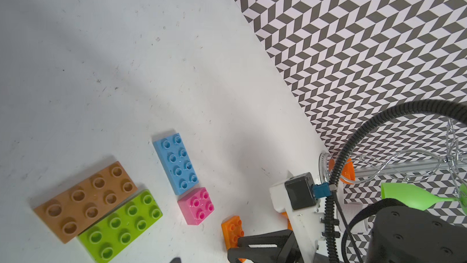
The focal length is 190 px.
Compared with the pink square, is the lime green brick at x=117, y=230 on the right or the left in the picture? Left.
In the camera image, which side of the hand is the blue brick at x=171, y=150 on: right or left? Left.
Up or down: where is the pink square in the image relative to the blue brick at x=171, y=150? Down.
